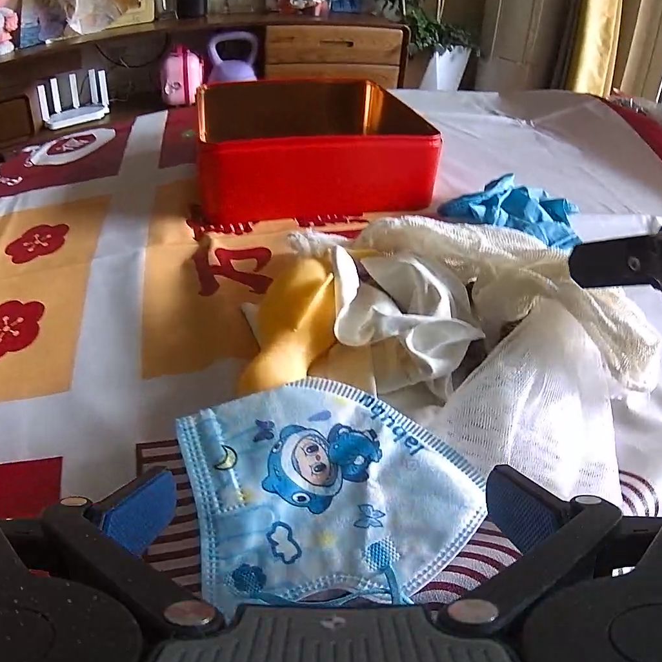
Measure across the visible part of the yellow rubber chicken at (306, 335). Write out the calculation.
Physical size ≈ 3.8 cm
Endpoints: (258, 321), (334, 343)
Size in pixels = √((334 − 258)² + (343 − 321)²) = 79 px
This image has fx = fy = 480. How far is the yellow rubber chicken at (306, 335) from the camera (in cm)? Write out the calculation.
Distance = focal length × physical size / size in pixels = 480 × 3.8 / 79 = 23.1 cm
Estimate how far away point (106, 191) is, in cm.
36.8
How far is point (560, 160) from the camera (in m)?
0.499
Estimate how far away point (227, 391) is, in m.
0.224
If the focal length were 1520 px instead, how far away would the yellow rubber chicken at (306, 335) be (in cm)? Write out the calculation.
Distance = focal length × physical size / size in pixels = 1520 × 3.8 / 79 = 73.1 cm
